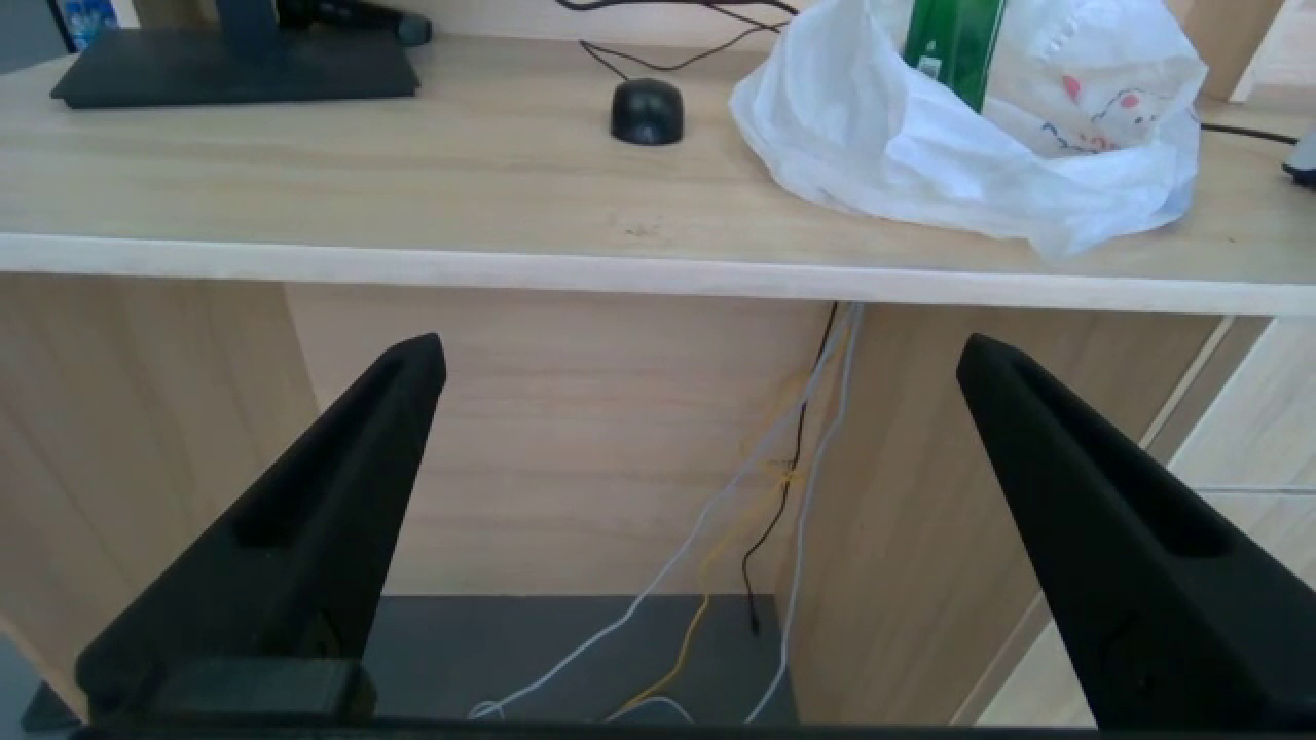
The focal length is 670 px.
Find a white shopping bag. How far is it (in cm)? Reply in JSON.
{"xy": [1062, 171], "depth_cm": 30.8}
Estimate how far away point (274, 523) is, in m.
0.085
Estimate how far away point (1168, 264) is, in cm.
34.1
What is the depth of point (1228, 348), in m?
0.360
